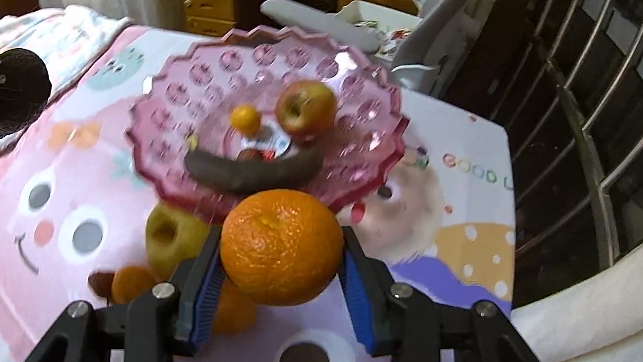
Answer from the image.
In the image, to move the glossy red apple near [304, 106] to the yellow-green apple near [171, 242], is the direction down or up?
down

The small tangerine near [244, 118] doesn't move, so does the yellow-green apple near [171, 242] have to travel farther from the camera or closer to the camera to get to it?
farther

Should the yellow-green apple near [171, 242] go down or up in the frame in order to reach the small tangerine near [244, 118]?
up

